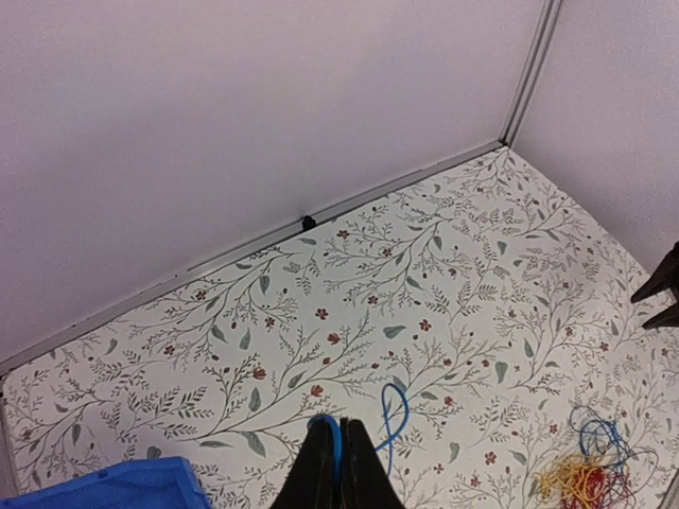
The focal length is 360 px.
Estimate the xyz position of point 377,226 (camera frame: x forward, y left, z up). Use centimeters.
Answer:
(58.8, -6.7, 3.8)

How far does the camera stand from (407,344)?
0.461 meters

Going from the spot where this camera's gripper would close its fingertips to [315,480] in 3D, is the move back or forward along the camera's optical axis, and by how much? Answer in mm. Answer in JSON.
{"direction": "back", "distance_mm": 31}

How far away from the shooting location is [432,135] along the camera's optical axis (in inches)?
25.71

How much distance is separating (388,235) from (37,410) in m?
0.603

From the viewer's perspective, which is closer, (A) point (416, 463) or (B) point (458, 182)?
(A) point (416, 463)

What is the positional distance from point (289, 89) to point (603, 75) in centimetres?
62.7

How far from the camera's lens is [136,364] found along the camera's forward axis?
415mm

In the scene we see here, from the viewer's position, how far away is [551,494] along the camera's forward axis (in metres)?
0.327

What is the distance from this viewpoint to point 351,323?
1.565 feet

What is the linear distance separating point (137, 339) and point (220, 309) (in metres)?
0.128

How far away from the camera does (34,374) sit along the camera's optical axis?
14.96 inches

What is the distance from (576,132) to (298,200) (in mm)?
622

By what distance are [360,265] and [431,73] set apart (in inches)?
13.06

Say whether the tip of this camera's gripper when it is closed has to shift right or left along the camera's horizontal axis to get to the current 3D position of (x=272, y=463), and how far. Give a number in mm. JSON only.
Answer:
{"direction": "left", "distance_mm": 73}

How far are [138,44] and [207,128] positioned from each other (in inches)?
5.31

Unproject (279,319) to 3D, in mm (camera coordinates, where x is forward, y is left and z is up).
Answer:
(474, 76, -94)

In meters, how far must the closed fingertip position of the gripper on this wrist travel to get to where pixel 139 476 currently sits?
0.309

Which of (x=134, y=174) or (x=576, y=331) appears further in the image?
(x=576, y=331)

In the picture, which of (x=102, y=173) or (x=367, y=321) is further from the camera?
(x=367, y=321)

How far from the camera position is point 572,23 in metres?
0.533

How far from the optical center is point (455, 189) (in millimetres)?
661

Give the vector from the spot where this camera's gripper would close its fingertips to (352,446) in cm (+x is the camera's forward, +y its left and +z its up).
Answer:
(-1.8, -0.3, 0.6)

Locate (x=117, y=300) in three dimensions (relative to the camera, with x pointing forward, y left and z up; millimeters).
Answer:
(478, 333, -77)

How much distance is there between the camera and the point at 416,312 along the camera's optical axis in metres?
0.492

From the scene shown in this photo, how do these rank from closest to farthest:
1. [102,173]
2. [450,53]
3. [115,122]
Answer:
[115,122]
[102,173]
[450,53]

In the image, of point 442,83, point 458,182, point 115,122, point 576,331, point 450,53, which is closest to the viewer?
point 115,122
